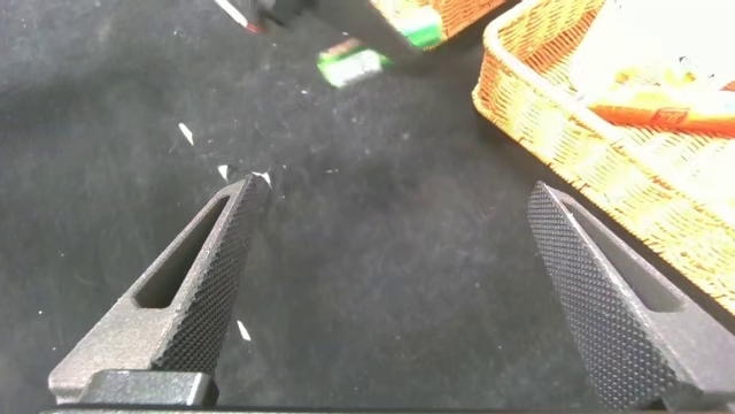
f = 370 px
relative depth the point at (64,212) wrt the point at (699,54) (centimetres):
5.1
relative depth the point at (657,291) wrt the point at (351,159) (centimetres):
-25.1
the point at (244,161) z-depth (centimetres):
34.5
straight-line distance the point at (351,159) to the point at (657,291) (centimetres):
27.1
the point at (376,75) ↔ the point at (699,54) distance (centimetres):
26.7
